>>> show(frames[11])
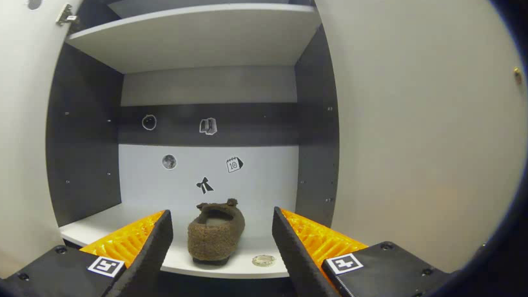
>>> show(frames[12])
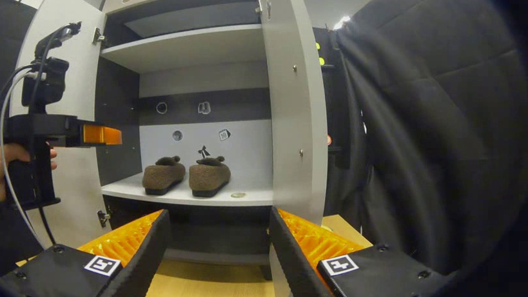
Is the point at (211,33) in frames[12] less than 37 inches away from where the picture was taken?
yes
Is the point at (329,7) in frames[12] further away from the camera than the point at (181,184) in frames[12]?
yes
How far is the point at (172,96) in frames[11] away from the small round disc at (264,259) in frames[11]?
A string stretched from the point at (172,96) in frames[11] to the small round disc at (264,259) in frames[11] would measure 17.9 inches.
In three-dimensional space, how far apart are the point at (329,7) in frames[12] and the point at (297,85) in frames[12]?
The point at (297,85) in frames[12] lies at a distance from the point at (329,7) in frames[12] of about 60.9 inches.
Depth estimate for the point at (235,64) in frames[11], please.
The point at (235,64) in frames[11] appears at a camera distance of 18.2 inches.
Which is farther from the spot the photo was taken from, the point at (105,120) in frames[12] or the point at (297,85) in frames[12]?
Of the two, the point at (105,120) in frames[12] and the point at (297,85) in frames[12], the farther is the point at (105,120) in frames[12].
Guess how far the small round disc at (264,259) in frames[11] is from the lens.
The range from the camera to the small round disc at (264,259) in frames[11] is 11.5 inches.
